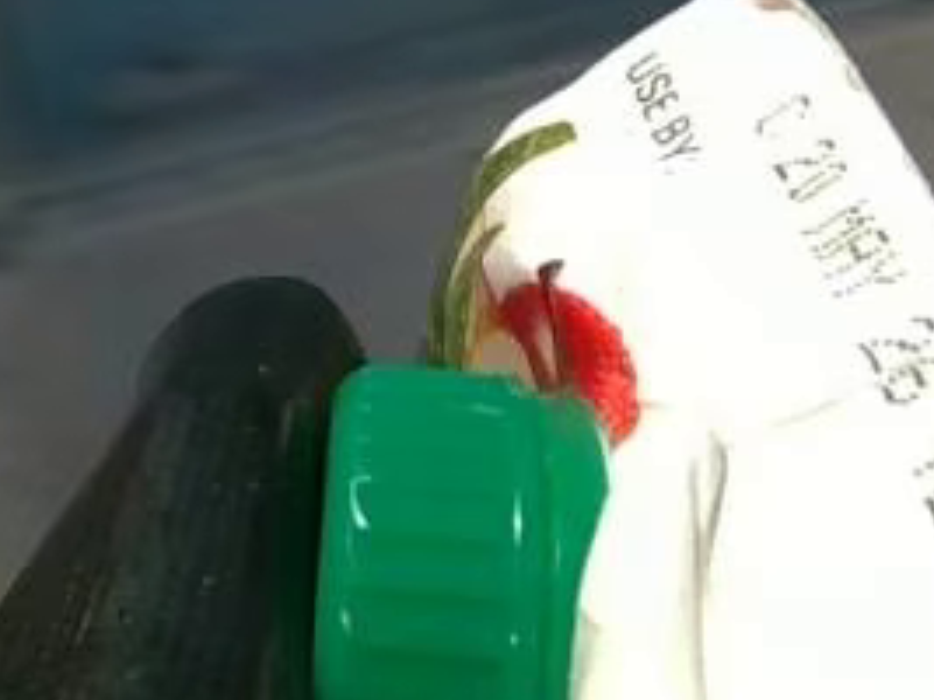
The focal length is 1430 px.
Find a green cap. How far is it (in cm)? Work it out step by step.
Position in the image: (467, 481)
Edge pixels: (316, 649), (567, 675)
Apparent size = √((567 - 316)² + (675 - 649)²) = 252 px
True size ≈ 1.1 cm
Distance = focal length · true size / apparent size = 1430 · 1.1 / 252 = 6.2 cm
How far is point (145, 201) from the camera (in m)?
0.379
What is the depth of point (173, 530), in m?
0.063
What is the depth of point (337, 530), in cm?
6.8
